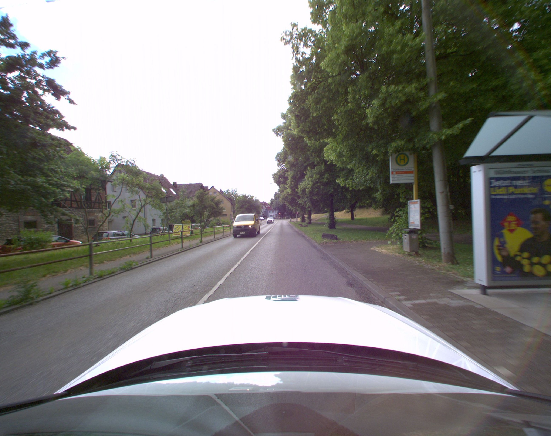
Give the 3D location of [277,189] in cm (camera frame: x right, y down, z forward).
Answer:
(-29, -410, 3100)

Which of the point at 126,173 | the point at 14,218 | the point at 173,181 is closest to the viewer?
the point at 126,173

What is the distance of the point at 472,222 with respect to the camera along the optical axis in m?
3.63

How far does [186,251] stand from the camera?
994 cm

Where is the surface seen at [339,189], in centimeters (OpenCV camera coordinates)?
(473, -210, 1630)

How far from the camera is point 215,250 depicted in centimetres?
999

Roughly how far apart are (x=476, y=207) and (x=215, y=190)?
70600 mm

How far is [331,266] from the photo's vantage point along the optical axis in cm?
661

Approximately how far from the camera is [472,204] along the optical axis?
362 cm

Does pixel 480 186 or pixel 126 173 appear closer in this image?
pixel 480 186

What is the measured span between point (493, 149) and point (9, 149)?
10848mm

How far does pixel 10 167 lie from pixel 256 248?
9.02 m

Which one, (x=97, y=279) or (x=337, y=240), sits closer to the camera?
(x=97, y=279)

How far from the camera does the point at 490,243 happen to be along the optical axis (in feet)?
11.4

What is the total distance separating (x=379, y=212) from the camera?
52956mm

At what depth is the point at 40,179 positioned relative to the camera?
6984 millimetres

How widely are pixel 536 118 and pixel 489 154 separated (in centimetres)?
115

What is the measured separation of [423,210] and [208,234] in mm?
15789

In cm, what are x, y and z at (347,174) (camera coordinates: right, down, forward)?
(519, -321, 1576)

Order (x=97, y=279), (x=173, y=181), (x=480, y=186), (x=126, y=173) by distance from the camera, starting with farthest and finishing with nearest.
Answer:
(x=173, y=181), (x=126, y=173), (x=97, y=279), (x=480, y=186)

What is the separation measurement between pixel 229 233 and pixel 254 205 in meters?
30.5

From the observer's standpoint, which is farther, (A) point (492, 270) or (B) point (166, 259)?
(B) point (166, 259)

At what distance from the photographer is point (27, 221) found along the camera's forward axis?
52.0 ft
